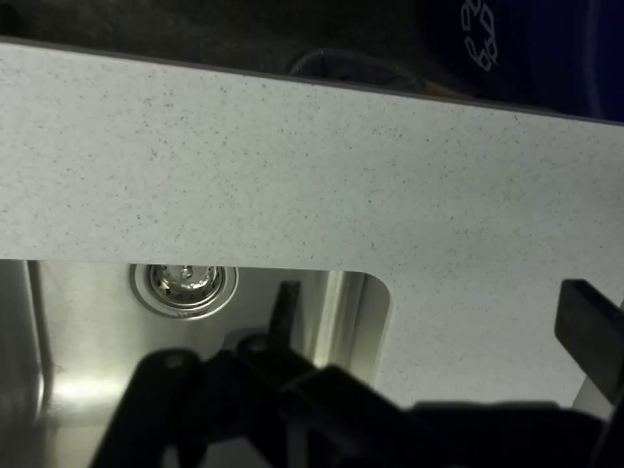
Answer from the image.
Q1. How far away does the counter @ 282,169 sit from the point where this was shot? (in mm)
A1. 364

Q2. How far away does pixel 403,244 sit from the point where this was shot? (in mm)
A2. 412

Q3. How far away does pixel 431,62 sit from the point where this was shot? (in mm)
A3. 1173

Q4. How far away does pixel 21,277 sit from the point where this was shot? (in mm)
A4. 523

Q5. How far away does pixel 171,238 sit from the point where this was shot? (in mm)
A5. 374

